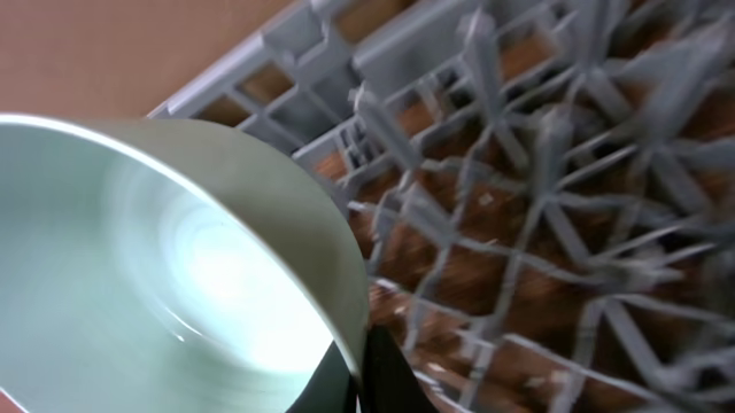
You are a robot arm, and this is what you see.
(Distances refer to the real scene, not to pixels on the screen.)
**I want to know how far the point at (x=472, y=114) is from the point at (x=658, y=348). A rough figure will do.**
14 cm

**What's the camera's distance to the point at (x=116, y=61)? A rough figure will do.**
18 cm

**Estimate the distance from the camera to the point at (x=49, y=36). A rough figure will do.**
16 cm

